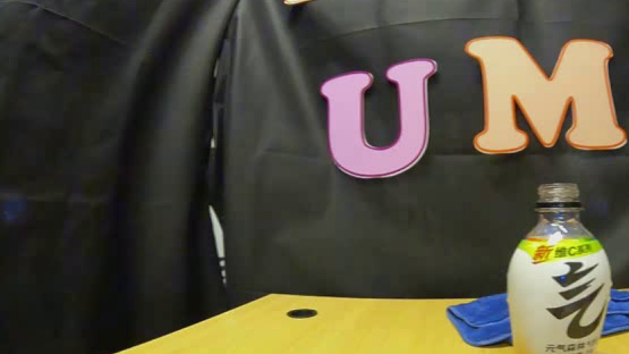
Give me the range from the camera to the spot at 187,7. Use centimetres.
82.6 cm
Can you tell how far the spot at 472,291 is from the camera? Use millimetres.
667 mm
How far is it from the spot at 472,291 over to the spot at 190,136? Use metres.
0.721 m
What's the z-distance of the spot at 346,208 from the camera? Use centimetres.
81.5 cm
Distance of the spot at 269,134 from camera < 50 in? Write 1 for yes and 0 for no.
1
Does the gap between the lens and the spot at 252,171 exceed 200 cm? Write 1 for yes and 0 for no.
0
